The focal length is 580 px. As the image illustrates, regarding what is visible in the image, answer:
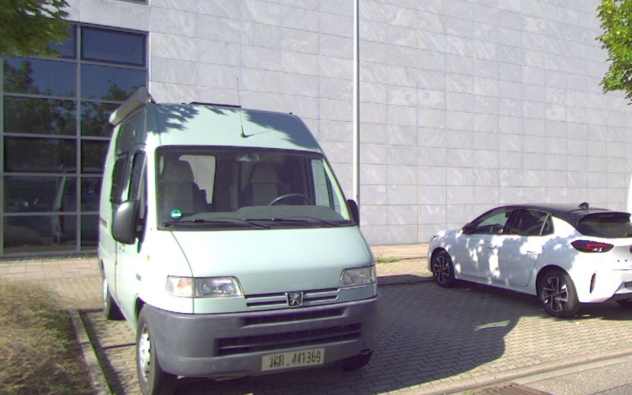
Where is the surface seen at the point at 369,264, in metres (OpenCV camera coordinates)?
(0.45, 0.54, 4.87)

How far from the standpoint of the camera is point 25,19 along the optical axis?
20.3ft

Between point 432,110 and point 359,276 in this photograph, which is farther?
point 432,110

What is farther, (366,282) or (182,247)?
(366,282)

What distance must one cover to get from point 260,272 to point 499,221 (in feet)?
17.0

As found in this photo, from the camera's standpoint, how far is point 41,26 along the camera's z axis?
20.5 ft

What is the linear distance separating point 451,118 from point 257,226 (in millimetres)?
15156

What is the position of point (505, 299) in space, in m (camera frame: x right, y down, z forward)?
(2.80, 1.44, 8.30)

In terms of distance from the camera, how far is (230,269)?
167 inches

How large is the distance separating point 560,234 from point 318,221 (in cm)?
416

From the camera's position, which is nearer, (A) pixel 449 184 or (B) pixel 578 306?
(B) pixel 578 306

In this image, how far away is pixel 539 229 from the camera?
25.5 ft

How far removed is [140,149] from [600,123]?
69.7 ft

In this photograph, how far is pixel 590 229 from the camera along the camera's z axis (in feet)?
24.0

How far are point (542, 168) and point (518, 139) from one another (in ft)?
5.11

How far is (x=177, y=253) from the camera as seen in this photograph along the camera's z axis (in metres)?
4.28

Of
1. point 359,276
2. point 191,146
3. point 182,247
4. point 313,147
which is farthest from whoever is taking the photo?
point 313,147

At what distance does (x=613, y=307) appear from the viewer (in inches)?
301

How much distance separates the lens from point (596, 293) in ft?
23.0

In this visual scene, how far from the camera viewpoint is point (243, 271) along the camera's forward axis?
4.26m

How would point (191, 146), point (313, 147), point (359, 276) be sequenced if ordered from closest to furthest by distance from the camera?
point (359, 276)
point (191, 146)
point (313, 147)

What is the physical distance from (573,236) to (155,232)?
5.43 m

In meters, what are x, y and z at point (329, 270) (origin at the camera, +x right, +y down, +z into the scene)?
(0.12, 0.55, 4.54)
